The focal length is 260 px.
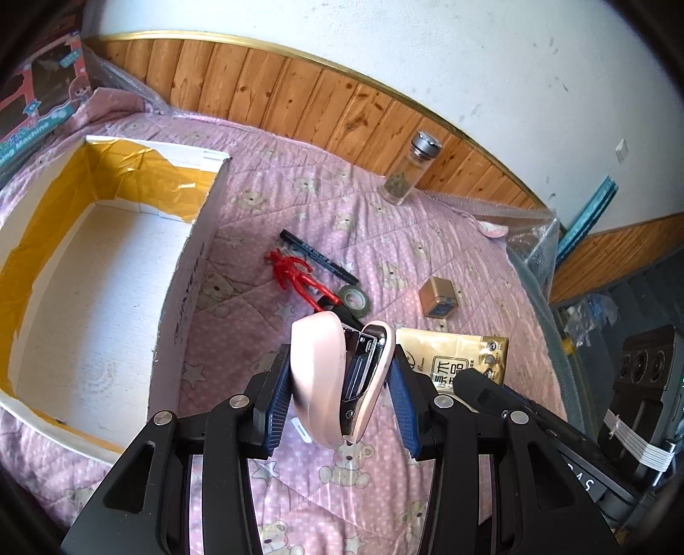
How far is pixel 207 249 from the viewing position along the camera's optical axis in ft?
0.912

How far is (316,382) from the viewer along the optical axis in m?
0.096

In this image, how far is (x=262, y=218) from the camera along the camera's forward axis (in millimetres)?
393

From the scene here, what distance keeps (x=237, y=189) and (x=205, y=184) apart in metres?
0.133

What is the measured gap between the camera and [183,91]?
44.3 centimetres

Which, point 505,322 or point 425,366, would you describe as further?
point 505,322

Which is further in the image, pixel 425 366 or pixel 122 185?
pixel 122 185

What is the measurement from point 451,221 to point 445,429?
748 millimetres

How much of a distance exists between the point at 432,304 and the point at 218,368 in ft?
1.052

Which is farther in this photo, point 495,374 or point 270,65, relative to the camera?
point 270,65

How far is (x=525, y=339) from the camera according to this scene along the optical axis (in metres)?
0.531

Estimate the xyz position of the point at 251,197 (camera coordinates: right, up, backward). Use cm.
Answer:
(-14.7, 14.3, -41.0)

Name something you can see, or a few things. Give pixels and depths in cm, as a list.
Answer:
- pink stapler [325, 376]: 9.7 cm

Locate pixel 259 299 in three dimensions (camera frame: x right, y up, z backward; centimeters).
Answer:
(-9.6, -1.9, -31.0)

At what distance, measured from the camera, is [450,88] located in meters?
0.487

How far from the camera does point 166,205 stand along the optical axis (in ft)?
0.960

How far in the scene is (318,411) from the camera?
0.317 ft

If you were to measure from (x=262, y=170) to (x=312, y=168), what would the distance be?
12.3 centimetres
